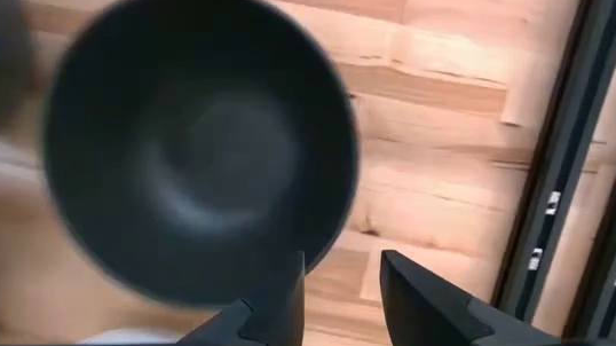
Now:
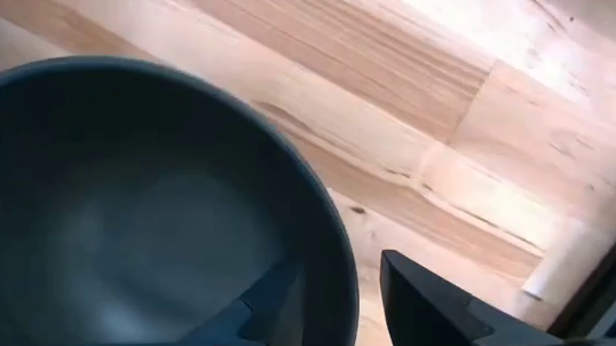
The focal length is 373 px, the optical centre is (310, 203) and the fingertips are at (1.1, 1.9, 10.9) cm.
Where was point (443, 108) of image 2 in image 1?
out of view
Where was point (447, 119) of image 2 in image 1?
[395, 4]
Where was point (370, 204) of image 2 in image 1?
[358, 88]
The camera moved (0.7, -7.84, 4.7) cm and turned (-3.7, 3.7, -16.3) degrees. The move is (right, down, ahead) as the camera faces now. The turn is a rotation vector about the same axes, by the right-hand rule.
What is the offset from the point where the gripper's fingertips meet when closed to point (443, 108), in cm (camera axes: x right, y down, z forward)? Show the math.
In image 1: out of view, so can't triangulate
Depth: about 17.2 cm
Right of the camera = (x - centre x) * depth / focal length = (443 - 310) * 17.2 / 373 = 6.1 cm
Down from the camera = (y - centre y) * depth / focal length = (108 - 203) * 17.2 / 373 = -4.4 cm
From the fingertips = (right, down, depth) - fingertips = (6.1, -4.4, 17.2) - (1.1, 1.9, 10.9) = (5.0, -6.3, 6.3) cm
Would the fingertips close on that exact spot? no
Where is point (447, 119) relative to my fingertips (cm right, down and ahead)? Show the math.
In image 1: (395, 4)
Lens distortion: small
With the camera's turn undone = (395, 4) rotated by (3.7, -3.7, 16.3) degrees = (429, 6)
Shift in y = 6 - 119 = -113 px
Pixels from centre = 6 - 203 = -197 px
Depth = (focal length * move down - pixels from centre * move ahead) / shift = (373 * (-7.84) - (-197) * 4.7) / (-113) = (-2924.32 - (-925.9)) / (-113) = -1998.42 / (-113) = 17.7 cm
Right of the camera = (x - centre x) * depth / focal length = (447 - 310) * 17.7 / 373 = 6.5 cm
Down from the camera = (y - centre y) * depth / focal length = (119 - 203) * 17.7 / 373 = -4.0 cm
From the fingertips = (right, down, depth) - fingertips = (6.5, -4.0, 17.7) - (1.1, 1.9, 10.9) = (5.4, -5.9, 6.8) cm
Would the fingertips close on that exact spot? no
